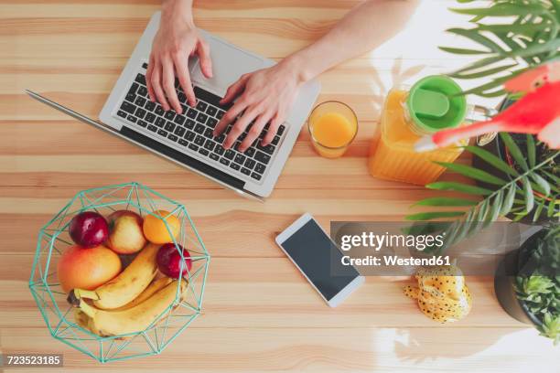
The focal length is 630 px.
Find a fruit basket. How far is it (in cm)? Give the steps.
Position in the image: (119, 272)
Opposite edges: (57, 338), (183, 207)
Span in the image = sqrt((183 - 57)^2 + (338 - 207)^2) = 182 px
Real span ≈ 28.8 cm
Depth = focal length * real span / span in the image = 630 * 28.8 / 182 = 99.7 cm
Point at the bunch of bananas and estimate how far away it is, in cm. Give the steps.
Position in the image: (127, 298)
Opposite edges: (77, 322), (186, 280)
Span in the image = sqrt((186 - 77)^2 + (322 - 280)^2) = 117 px
Real span ≈ 18.0 cm
Depth = focal length * real span / span in the image = 630 * 18.0 / 117 = 96.9 cm
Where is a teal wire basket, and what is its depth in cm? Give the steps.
Position in the image: (66, 313)
Opposite edges: (66, 342), (172, 201)
Span in the image = sqrt((172 - 66)^2 + (342 - 201)^2) = 176 px
Real span ≈ 29.6 cm
Depth = focal length * real span / span in the image = 630 * 29.6 / 176 = 106.0 cm
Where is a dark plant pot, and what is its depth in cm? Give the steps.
Position in the image: (502, 155)
Opposite edges: (500, 104), (525, 223)
Span in the image = sqrt((525 - 500)^2 + (223 - 104)^2) = 122 px
Real span ≈ 18.5 cm
Depth = focal length * real span / span in the image = 630 * 18.5 / 122 = 95.5 cm
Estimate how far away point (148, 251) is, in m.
0.996
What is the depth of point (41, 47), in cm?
114.3
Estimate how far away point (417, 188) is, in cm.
108.2
